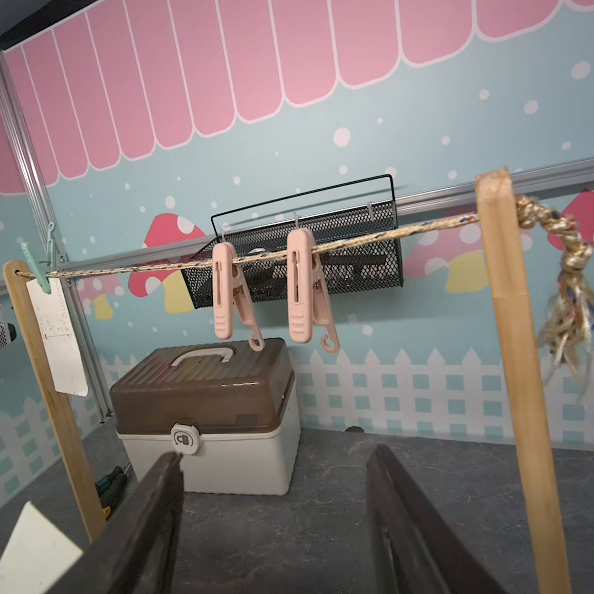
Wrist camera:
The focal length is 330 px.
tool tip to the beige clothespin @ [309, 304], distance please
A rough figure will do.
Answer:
Roughly 10cm
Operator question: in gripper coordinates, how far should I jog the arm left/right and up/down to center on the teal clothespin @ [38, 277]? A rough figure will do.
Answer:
Left 27cm, down 7cm
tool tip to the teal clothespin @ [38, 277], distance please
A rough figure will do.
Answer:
Roughly 40cm
